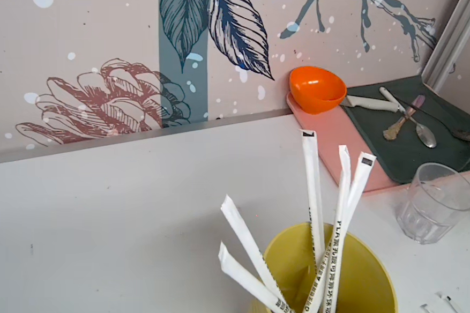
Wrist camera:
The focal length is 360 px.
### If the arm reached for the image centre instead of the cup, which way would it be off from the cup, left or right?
left

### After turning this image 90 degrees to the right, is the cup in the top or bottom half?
bottom

